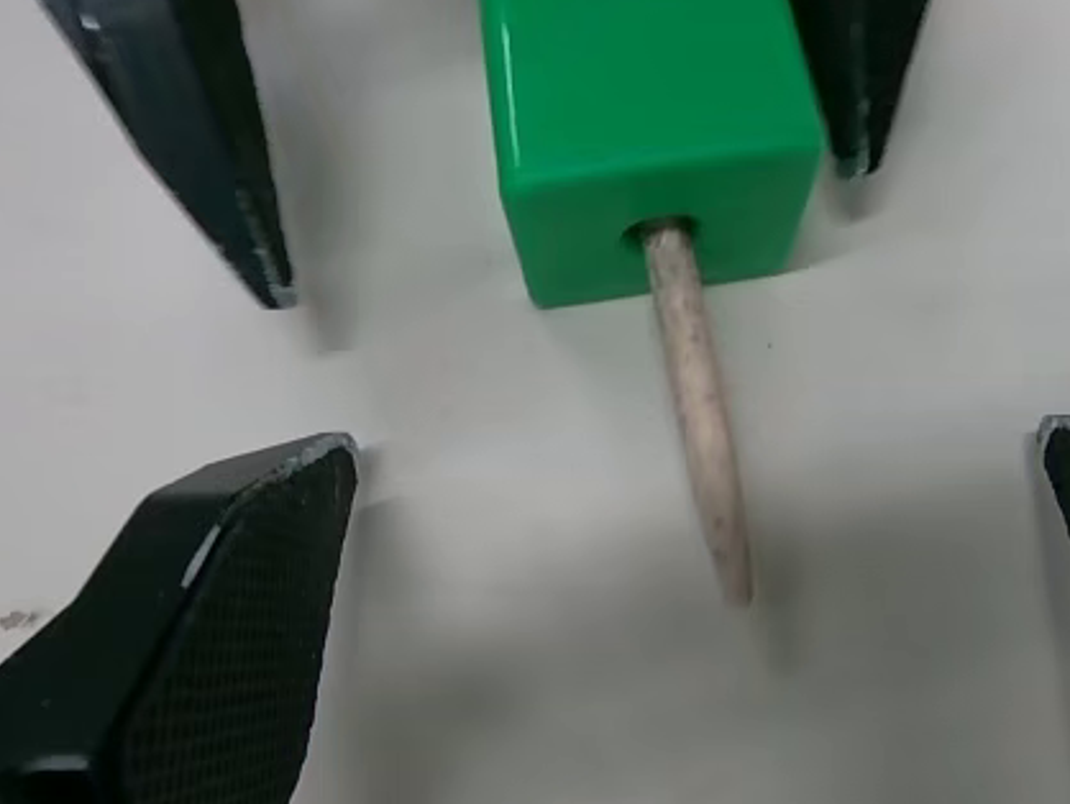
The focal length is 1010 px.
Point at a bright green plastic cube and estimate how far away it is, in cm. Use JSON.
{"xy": [651, 96], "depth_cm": 8.9}
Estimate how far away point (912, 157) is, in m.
0.11
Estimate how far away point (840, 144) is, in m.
0.10
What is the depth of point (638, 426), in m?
0.11
